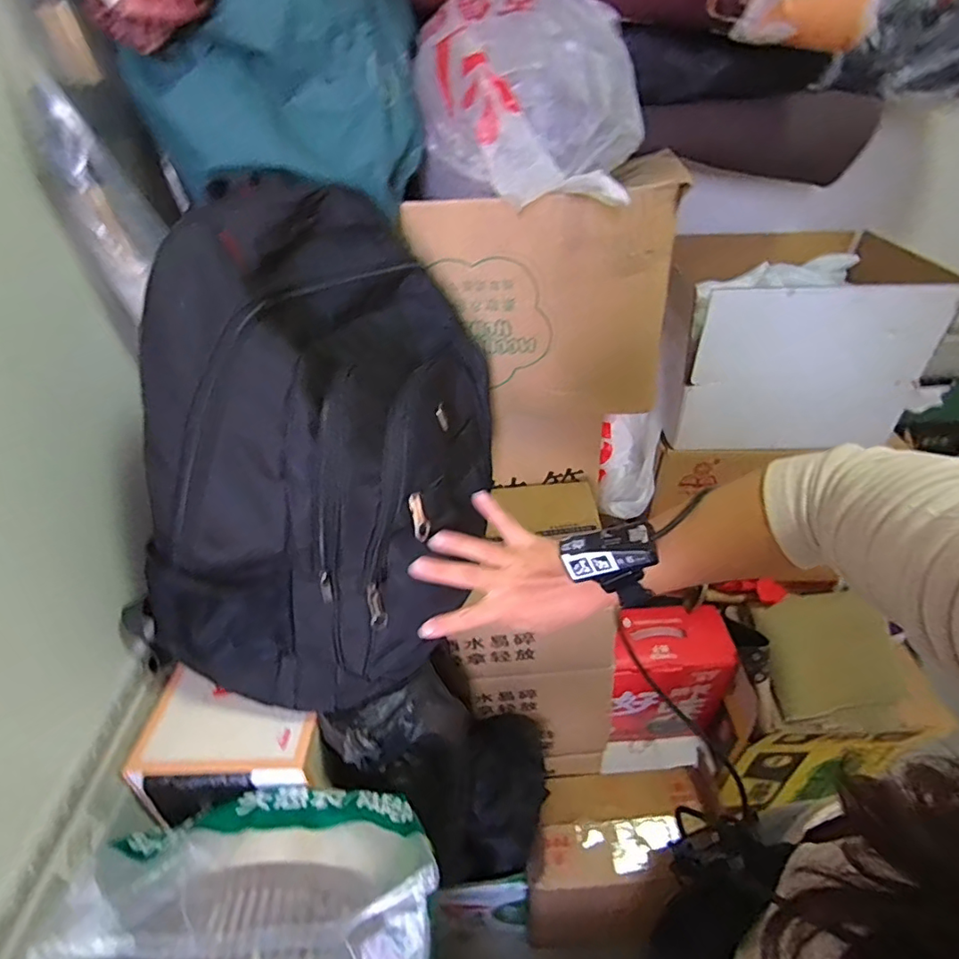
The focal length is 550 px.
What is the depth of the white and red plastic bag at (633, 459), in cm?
96.7
